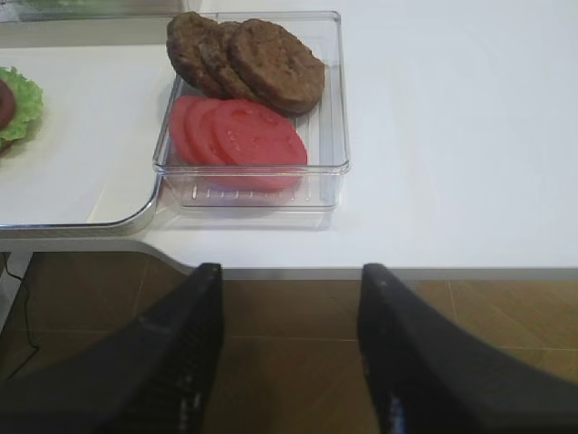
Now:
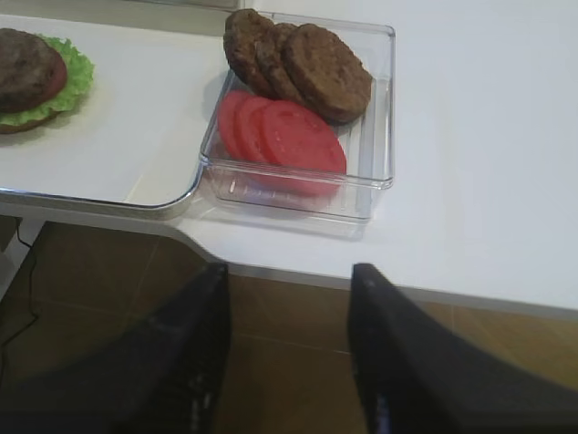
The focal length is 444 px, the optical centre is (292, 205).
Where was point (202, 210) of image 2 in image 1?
[167, 219]
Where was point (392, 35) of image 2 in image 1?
[337, 19]
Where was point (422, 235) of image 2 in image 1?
[388, 214]
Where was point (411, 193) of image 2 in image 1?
[374, 174]
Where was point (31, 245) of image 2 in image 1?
[22, 278]
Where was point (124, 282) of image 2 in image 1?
[120, 301]
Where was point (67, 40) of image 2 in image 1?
[13, 68]
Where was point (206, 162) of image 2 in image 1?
[162, 172]
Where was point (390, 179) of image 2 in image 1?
[346, 163]
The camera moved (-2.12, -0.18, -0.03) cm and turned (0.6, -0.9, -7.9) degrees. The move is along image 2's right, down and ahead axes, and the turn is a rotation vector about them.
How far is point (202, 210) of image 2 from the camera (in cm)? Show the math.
Match in image 1: (167, 219)
Lens distortion: small
Without the rotation = (167, 219) rotated by (-0.6, 0.9, 7.9) degrees = (173, 207)
Parallax in x = 173 − 202 = -29 px
Pixels from centre = 173 − 292 = -119 px
Depth = (focal length × move right − pixels from centre × move ahead) / parallax = (444 × (-2.12) − (-119) × (-0.03)) / (-29) = (-941.28 − 3.57) / (-29) = -944.85 / (-29) = 32.6 cm
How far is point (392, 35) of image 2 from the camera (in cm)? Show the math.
Match in image 1: (337, 19)
Lens distortion: small
Without the rotation = (337, 19) rotated by (-0.6, 0.9, 7.9) degrees = (369, 32)
Parallax in x = 369 − 392 = -23 px
Pixels from centre = 369 − 292 = 77 px
Depth = (focal length × move right − pixels from centre × move ahead) / parallax = (444 × (-2.12) − 77 × (-0.03)) / (-23) = (-941.28 − (-2.31)) / (-23) = -938.97 / (-23) = 40.8 cm
